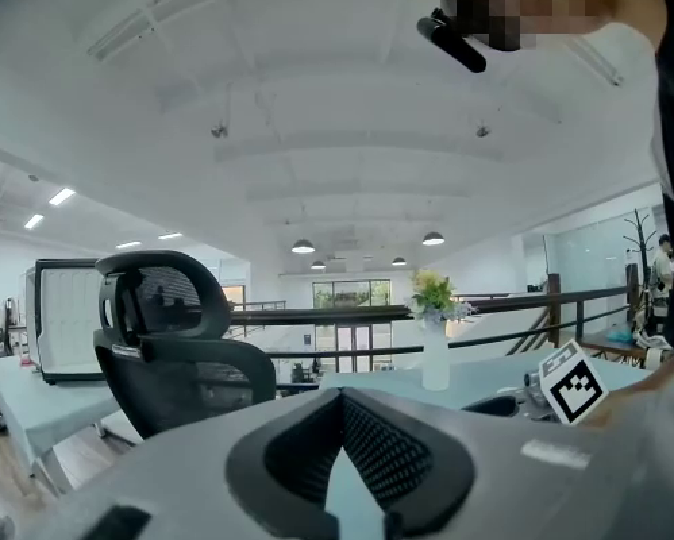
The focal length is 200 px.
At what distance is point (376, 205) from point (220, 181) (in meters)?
3.59

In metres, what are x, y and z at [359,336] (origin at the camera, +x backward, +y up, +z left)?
(-7.477, -2.552, -0.884)

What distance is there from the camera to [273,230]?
5.99 meters

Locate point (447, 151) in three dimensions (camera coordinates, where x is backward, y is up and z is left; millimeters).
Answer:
(-3277, 2224, -2017)

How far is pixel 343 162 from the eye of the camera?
12.298 ft

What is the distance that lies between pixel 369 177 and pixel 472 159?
83.10 inches

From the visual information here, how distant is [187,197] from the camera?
9.861 ft

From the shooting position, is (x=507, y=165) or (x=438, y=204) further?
(x=438, y=204)

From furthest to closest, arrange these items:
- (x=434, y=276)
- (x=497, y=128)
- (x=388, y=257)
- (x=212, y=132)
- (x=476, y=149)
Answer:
(x=388, y=257) → (x=476, y=149) → (x=497, y=128) → (x=212, y=132) → (x=434, y=276)

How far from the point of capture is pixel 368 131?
2996 mm

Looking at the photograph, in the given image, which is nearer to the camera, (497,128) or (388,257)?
(497,128)

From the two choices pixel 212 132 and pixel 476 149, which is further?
pixel 476 149

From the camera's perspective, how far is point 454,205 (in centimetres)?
486.4

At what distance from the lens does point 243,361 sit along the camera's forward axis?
290 millimetres

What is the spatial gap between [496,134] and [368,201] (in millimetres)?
3076

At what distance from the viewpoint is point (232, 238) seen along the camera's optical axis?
182.84 inches

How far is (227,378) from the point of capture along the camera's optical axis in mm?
289

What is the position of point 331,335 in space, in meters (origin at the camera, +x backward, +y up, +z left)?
(-7.527, -2.508, 0.208)

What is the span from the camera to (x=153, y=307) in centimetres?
30.6

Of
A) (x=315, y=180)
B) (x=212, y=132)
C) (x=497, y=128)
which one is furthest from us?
(x=315, y=180)

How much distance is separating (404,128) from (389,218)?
281.3cm

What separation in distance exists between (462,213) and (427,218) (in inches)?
39.24

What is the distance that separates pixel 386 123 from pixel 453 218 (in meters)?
3.49
